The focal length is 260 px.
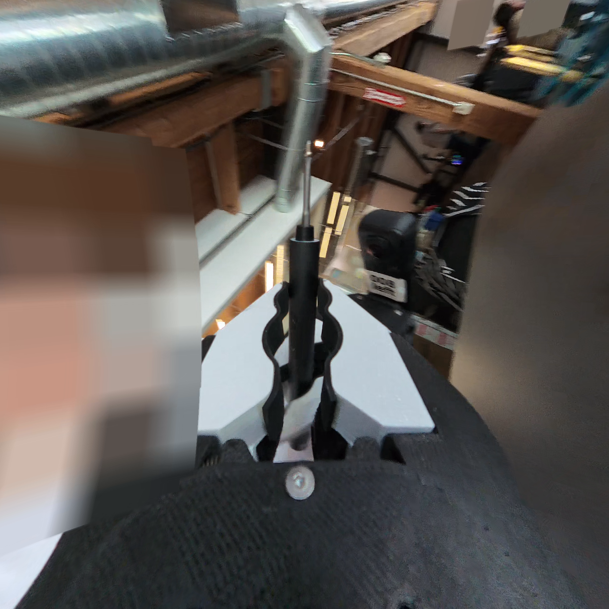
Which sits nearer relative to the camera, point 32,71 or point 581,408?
point 581,408

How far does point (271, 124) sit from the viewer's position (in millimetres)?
3170

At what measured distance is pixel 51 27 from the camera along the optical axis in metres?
1.059

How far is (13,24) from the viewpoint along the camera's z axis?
985 mm

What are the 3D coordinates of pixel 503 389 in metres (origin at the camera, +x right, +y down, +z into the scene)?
(0.147, 0.063, 0.189)

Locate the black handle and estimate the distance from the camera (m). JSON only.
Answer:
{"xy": [303, 312], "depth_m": 0.144}

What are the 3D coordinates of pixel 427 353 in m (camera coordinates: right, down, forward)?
(1.287, 0.510, 2.675)

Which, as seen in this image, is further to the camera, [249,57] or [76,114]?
[249,57]

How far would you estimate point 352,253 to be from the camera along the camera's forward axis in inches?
133.79

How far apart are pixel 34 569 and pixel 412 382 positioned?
37.4 cm

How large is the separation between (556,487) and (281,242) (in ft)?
11.206

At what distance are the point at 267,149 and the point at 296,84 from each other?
1.375 m

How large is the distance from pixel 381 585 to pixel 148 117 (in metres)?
2.320

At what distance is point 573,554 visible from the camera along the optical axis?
0.348 feet

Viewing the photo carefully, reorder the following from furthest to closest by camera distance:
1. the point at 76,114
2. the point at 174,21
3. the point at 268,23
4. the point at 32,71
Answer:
the point at 268,23 > the point at 76,114 > the point at 174,21 > the point at 32,71

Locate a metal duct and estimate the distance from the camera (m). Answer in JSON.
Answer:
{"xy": [82, 56], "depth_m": 1.145}

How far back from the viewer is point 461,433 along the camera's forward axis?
0.205 feet

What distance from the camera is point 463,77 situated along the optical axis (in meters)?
3.949

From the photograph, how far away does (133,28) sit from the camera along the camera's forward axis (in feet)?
4.177
